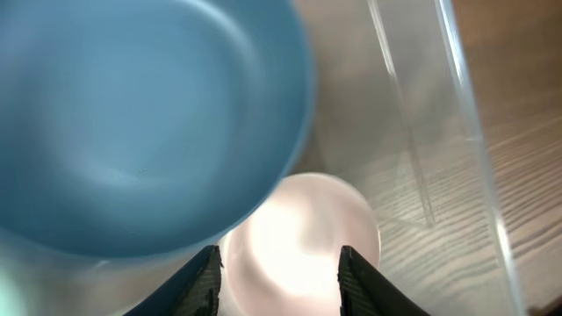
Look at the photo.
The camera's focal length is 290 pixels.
1. What direction, left or right, puts the gripper in line with the blue bowl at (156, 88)?
(1) left
(2) right
1
2. Distance the end effector must still advance to draw even with the blue bowl?
(1) 3.0 centimeters
(2) 14.0 centimeters
(3) 6.5 centimeters
(4) 30.2 centimeters
2
